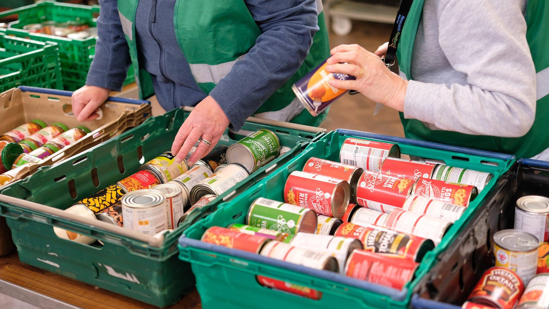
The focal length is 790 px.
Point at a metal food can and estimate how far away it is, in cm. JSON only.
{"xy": [387, 242], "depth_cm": 93.7}
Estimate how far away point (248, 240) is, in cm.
92.5
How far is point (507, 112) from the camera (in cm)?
98.0
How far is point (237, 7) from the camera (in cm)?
122.5
